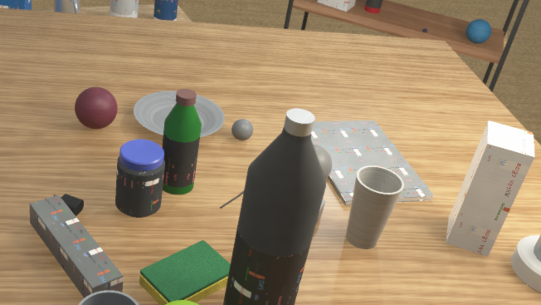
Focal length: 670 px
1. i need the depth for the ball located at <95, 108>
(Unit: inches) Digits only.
44.2
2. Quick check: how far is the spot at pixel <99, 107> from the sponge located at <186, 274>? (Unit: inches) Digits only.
15.3
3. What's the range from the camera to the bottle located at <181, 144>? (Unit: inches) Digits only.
39.4
